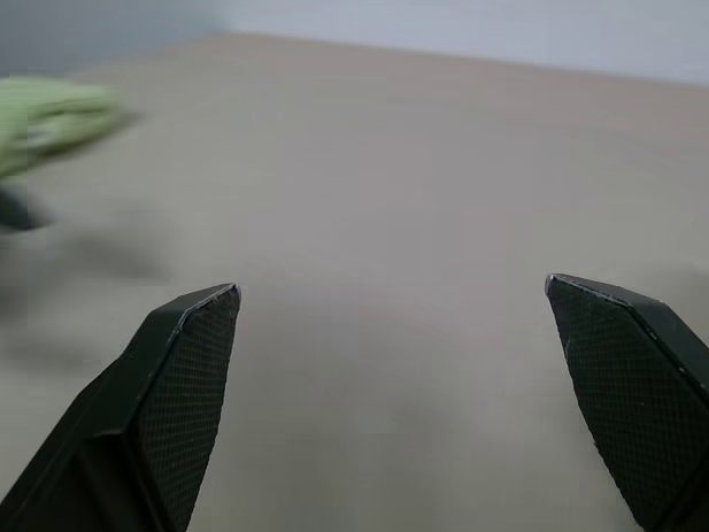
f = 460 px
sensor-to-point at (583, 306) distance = 8.7 cm
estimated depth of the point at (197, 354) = 7.7 cm
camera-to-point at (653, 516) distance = 6.7 cm
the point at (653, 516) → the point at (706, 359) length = 2.5 cm
